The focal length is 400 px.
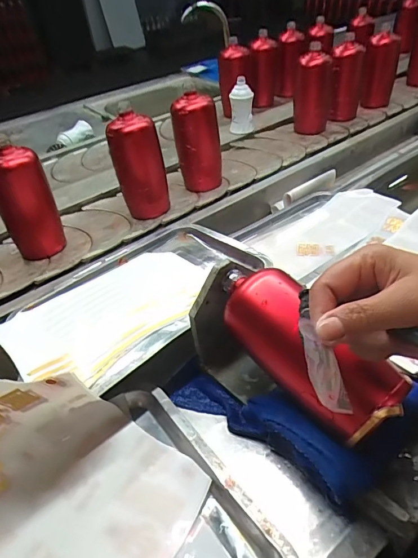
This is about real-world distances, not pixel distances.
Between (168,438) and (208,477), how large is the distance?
0.199 ft

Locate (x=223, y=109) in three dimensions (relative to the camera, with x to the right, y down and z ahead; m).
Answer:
(0.043, -0.488, 1.156)

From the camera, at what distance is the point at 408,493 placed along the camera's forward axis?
1.045 ft

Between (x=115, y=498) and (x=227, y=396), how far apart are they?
144 millimetres

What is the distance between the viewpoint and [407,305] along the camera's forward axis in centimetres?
23.7

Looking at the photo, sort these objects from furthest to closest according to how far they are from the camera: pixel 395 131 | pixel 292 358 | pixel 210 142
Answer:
pixel 395 131, pixel 210 142, pixel 292 358

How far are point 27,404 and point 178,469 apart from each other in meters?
0.147

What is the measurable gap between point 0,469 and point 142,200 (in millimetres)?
495

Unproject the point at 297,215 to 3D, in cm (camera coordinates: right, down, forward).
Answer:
(15.5, -11.1, 70.1)

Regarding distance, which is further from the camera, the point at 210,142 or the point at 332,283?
the point at 210,142

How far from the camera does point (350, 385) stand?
0.321m

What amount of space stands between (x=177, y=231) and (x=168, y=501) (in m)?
0.383

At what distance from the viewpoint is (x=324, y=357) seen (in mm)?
251

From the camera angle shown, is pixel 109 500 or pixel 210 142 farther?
pixel 210 142

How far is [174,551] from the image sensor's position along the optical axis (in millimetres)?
321

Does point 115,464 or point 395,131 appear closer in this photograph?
point 115,464

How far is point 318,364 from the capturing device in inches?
10.00

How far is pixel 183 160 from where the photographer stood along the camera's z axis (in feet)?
2.557

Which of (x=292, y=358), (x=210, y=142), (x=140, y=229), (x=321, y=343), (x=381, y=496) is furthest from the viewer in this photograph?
(x=210, y=142)

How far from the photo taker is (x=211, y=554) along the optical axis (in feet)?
1.031

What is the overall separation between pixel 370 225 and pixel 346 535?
18.81 inches

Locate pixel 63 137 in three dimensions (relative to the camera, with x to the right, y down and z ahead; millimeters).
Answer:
(-401, -388, 1107)

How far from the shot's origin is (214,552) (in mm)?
316
